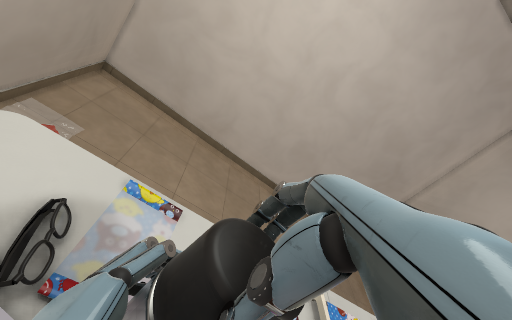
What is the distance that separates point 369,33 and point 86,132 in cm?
223.2

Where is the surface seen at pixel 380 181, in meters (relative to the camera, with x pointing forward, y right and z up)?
(2.777, 1.424, -0.246)

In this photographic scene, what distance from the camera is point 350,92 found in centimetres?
225.4

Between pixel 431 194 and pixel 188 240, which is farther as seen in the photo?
pixel 431 194

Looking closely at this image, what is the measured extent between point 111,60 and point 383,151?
9.015 feet

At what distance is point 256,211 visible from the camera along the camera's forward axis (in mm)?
224

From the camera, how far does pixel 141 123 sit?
6.408ft

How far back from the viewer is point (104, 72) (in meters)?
2.091

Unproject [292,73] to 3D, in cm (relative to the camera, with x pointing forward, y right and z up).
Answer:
(216.0, 32.5, 76.9)

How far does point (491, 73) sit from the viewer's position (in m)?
2.187

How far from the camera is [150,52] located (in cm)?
205.5

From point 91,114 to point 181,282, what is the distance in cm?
185.9

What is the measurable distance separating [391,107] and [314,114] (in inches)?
29.03

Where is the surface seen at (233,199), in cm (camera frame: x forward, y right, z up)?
(210.4, -19.5, -34.2)

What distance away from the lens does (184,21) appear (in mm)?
1944

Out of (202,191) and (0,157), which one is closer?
(0,157)

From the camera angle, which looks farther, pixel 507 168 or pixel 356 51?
pixel 507 168

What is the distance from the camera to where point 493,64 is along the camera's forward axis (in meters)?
2.148

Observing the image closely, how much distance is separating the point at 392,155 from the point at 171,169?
2243 millimetres

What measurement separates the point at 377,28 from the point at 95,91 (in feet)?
7.497

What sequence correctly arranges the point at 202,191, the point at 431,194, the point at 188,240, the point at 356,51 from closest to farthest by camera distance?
the point at 188,240, the point at 202,191, the point at 356,51, the point at 431,194

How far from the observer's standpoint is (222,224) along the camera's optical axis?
7.40 inches

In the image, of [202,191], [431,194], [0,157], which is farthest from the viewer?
[431,194]
